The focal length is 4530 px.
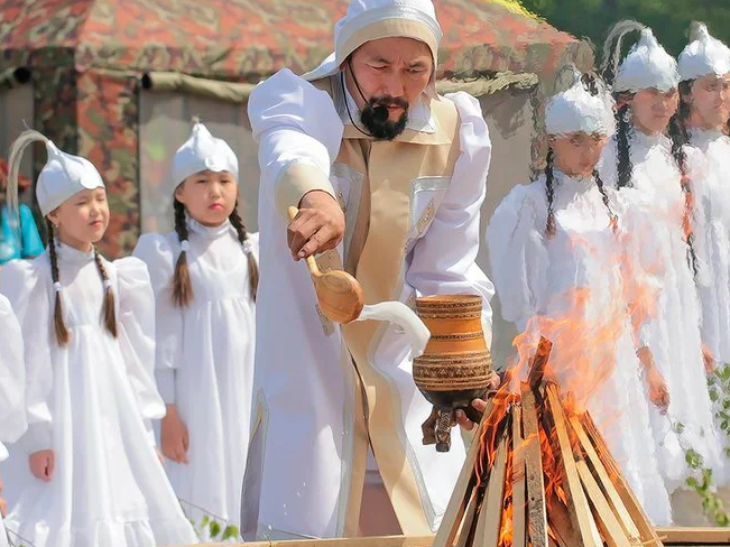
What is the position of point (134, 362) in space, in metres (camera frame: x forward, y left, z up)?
(16.70, 0.85, -0.33)

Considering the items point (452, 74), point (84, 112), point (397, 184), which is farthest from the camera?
point (84, 112)

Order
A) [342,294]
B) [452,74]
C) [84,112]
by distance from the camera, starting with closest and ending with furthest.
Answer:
1. [342,294]
2. [452,74]
3. [84,112]

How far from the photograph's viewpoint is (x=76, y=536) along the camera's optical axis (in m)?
15.8

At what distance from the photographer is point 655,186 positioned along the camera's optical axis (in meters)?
17.5

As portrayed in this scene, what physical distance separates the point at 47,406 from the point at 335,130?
651 centimetres

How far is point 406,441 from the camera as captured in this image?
31.9 ft

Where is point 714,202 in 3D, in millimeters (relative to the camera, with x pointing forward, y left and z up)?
(17876, -1382, 281)

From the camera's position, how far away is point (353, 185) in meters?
9.72

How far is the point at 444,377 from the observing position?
324 inches

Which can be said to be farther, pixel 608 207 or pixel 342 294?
pixel 608 207

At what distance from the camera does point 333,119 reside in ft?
31.1

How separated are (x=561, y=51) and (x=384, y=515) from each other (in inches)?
78.0

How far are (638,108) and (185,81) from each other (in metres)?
9.93

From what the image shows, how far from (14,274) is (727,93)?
2.90 meters

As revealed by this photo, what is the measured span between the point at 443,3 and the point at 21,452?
13692 mm

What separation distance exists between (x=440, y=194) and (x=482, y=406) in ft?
5.22

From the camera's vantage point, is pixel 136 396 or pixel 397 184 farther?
pixel 136 396

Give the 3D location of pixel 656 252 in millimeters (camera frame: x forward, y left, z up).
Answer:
(17803, -1146, 81)

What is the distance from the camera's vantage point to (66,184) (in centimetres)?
1645

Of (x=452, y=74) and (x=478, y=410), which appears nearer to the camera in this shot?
(x=478, y=410)

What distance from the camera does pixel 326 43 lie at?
28.3 meters

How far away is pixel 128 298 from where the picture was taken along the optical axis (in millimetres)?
16731
